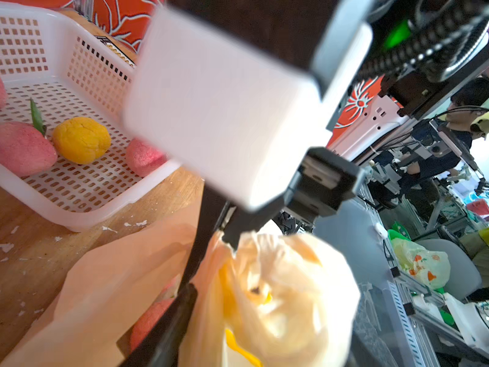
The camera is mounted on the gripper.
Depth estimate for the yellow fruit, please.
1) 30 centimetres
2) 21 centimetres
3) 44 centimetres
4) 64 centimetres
1
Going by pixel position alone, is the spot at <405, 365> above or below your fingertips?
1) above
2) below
2
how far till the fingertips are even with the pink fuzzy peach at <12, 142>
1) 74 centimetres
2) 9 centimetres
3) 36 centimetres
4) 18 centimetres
4
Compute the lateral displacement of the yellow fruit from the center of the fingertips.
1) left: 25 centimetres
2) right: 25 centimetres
1
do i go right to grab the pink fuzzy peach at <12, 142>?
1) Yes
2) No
2
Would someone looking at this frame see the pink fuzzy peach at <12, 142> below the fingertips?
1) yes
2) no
2
